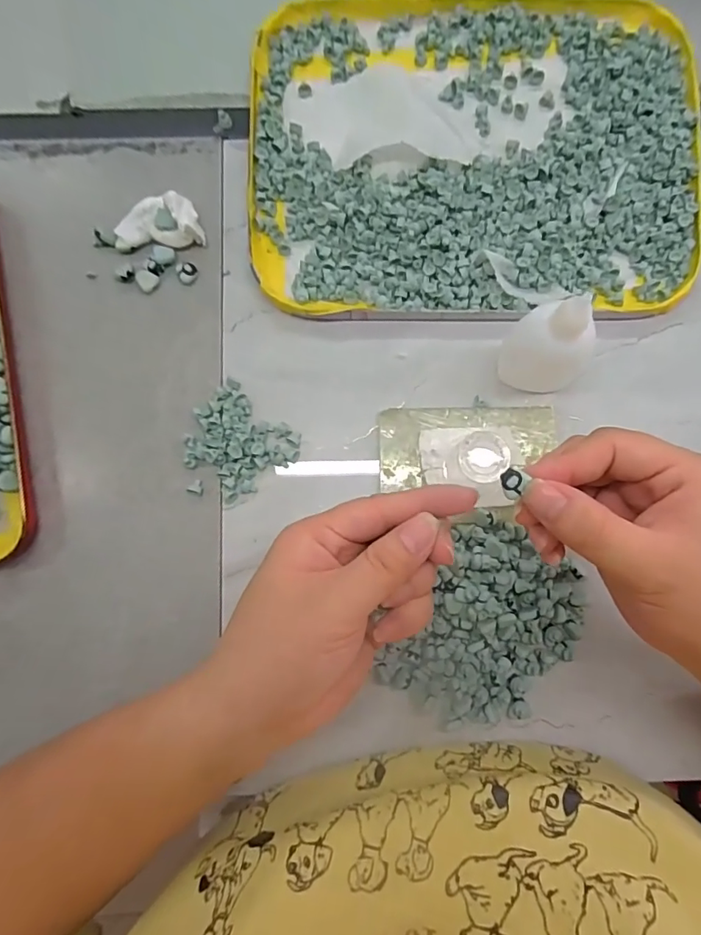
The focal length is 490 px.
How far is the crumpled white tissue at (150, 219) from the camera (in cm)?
29.3
